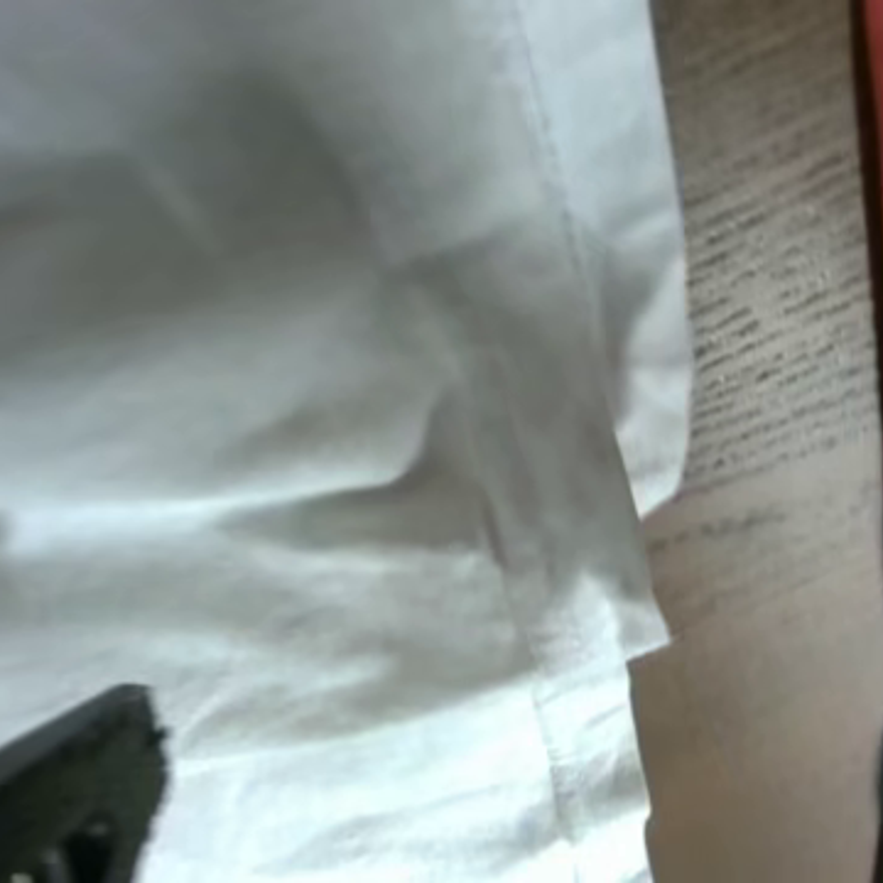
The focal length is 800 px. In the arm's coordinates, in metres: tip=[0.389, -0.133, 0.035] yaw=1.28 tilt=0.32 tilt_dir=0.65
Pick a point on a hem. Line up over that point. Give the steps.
Hem: pixel (577, 565)
Where the gripper would land: (453, 508)
Offset right in the image ≈ 0.022 m
Offset up in the image ≈ -0.017 m
Image right, in the arm's axes = (cos(yaw), sin(yaw)) = (cos(1.28), sin(1.28)) = (0.287, 0.958)
Image up, in the arm's axes = (-sin(yaw), cos(yaw)) = (-0.958, 0.287)
Move = offset right * image right + offset up * image up = 0.022 * (0.287, 0.958) + (-0.017) * (-0.958, 0.287) = (0.023, 0.016) m
Target = tip + move = (0.389, -0.133) + (0.023, 0.016) = (0.412, -0.117) m
Length of the move = sqrt(0.023^2 + 0.016^2) = 0.028 m
Already lined up (within 0.02 m)? 0.028 >= 0.02, so no
